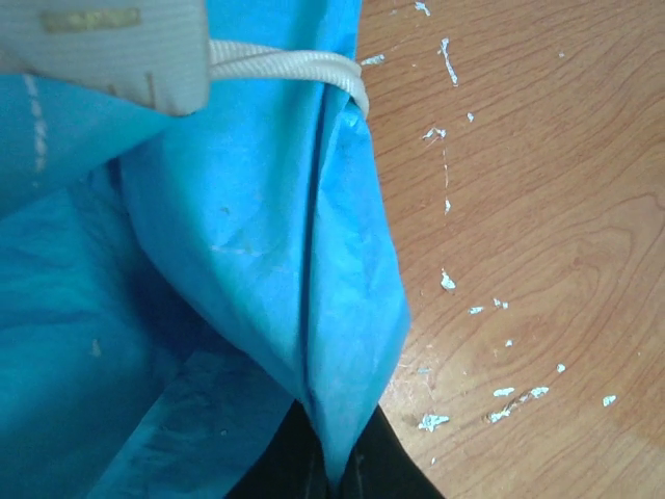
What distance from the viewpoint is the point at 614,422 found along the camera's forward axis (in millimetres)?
182

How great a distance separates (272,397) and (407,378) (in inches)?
2.15

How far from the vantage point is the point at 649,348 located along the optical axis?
0.630 feet

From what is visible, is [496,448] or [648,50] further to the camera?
[648,50]

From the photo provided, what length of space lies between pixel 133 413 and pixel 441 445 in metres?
0.109

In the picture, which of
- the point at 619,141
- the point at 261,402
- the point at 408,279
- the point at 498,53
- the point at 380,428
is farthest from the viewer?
the point at 619,141

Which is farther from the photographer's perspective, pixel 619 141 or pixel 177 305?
pixel 619 141

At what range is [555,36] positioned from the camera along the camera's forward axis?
0.188 meters

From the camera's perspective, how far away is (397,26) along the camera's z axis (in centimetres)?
16.1

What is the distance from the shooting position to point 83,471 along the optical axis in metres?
0.116

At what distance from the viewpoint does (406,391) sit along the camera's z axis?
0.493 ft

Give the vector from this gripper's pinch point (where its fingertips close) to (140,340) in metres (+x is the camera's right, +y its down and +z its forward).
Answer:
(-0.059, -0.008, 0.028)

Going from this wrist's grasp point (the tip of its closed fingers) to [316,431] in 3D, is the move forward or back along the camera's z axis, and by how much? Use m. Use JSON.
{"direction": "back", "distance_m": 0.026}

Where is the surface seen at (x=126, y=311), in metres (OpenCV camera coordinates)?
(-0.061, 0.018, 0.122)

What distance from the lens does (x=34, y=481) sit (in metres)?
0.110

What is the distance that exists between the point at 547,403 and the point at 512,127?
0.119 meters

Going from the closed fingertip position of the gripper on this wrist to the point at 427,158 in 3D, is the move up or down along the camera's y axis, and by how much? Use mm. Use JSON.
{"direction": "up", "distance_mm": 71}

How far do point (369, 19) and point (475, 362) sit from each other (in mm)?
141

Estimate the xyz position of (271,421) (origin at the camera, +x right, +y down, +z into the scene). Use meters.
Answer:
(-0.017, 0.051, 0.121)

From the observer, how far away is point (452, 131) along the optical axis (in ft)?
0.543

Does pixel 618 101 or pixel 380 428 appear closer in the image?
pixel 380 428

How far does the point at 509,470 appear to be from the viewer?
0.162 metres

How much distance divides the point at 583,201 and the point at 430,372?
109 mm

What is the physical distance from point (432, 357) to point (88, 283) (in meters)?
0.120

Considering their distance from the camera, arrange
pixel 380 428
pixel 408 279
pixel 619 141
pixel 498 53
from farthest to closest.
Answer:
pixel 619 141 > pixel 498 53 > pixel 408 279 > pixel 380 428

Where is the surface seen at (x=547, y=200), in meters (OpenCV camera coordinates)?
(0.097, -0.022, 0.179)

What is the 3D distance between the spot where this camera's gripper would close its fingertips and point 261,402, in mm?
37
